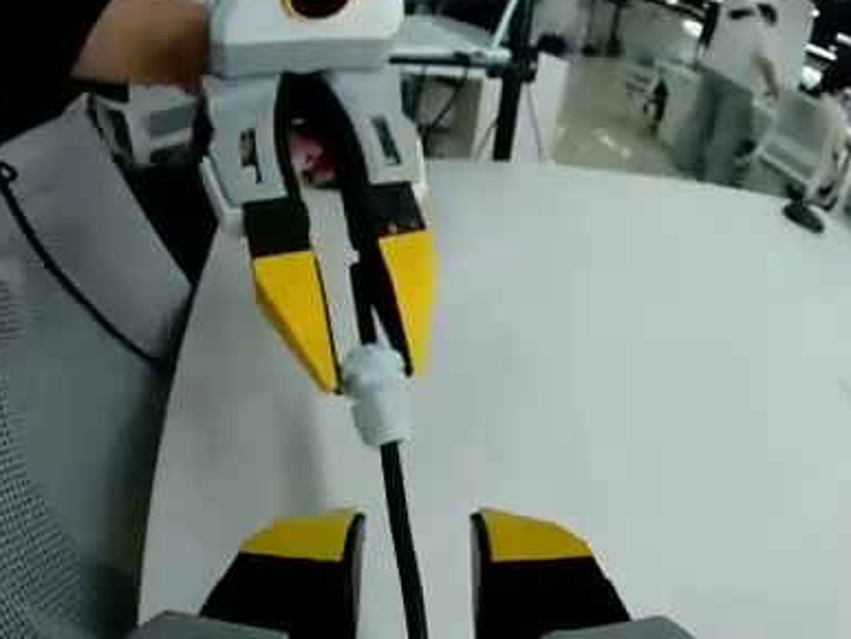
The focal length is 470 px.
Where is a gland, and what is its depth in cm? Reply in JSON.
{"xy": [375, 397], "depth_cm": 14.3}
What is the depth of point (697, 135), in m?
2.93
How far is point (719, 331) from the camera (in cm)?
34.7
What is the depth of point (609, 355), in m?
0.32
